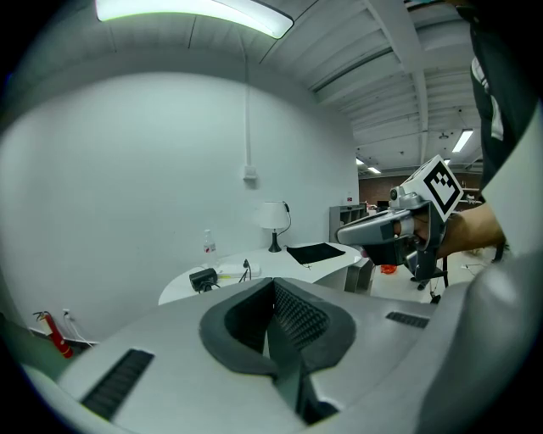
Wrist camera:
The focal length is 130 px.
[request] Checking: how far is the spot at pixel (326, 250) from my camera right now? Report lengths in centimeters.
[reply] 84.2
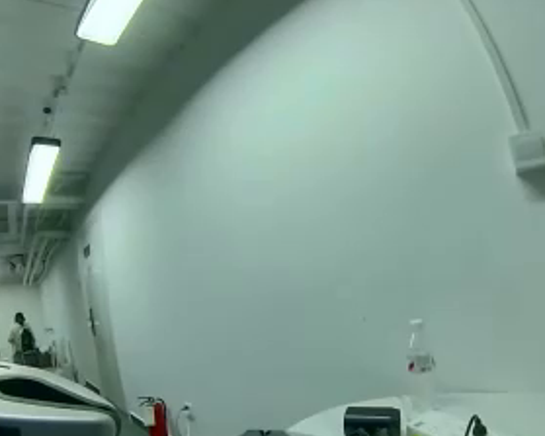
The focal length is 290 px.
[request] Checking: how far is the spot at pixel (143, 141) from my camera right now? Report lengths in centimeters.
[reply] 198.1
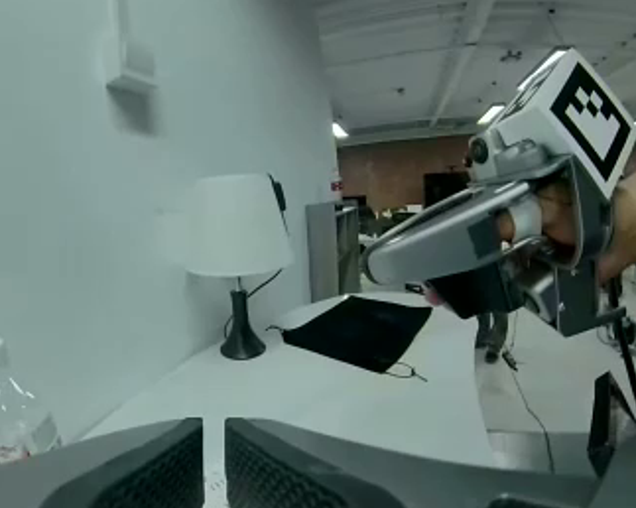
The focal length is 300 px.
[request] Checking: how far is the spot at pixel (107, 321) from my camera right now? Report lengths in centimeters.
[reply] 36.0
